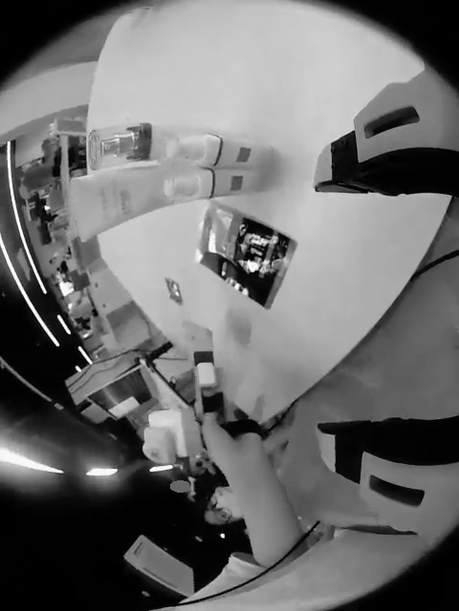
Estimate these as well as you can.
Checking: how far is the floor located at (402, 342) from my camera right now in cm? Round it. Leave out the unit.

17

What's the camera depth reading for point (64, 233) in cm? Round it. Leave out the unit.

355

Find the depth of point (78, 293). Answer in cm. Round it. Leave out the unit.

416

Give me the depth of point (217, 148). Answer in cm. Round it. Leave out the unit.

12

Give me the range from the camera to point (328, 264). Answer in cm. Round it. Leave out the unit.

20

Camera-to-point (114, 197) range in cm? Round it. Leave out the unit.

14

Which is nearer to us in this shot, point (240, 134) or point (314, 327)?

point (240, 134)

